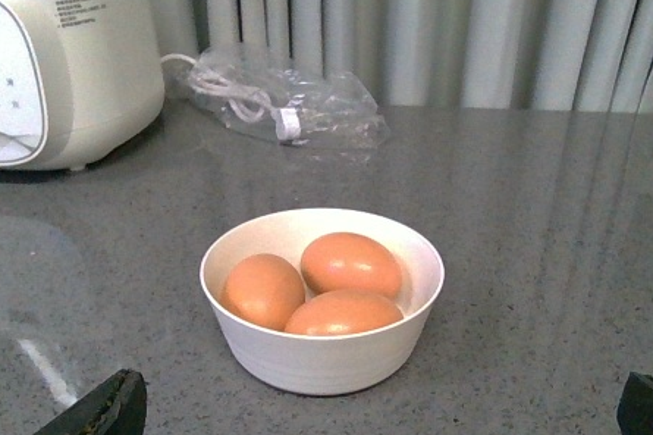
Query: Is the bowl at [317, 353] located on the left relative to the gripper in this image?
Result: yes
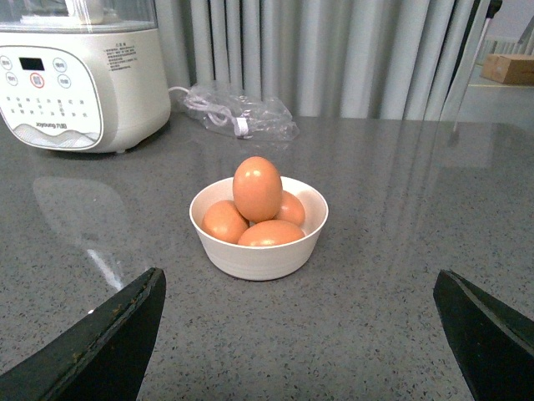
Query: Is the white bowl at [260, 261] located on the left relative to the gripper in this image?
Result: yes
